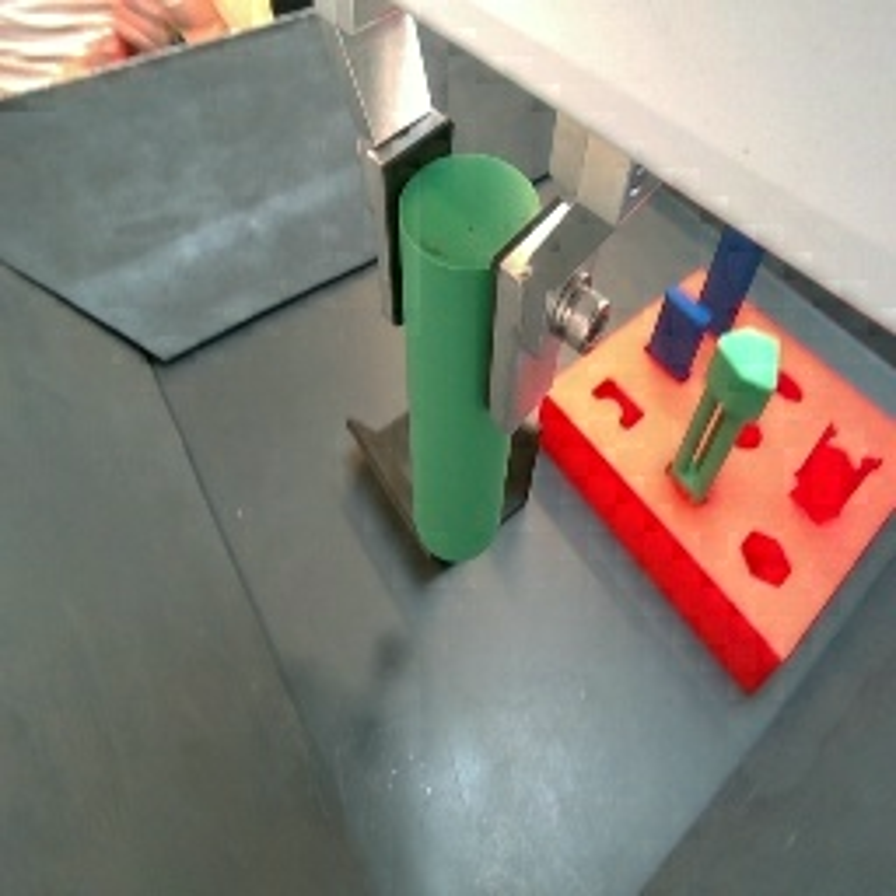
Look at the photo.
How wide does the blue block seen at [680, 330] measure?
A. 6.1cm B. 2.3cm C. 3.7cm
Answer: C. 3.7cm
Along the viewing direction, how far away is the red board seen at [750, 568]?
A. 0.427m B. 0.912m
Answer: A. 0.427m
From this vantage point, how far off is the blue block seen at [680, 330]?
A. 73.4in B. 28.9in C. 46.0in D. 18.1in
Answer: D. 18.1in
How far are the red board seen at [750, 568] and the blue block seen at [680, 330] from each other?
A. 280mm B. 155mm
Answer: B. 155mm
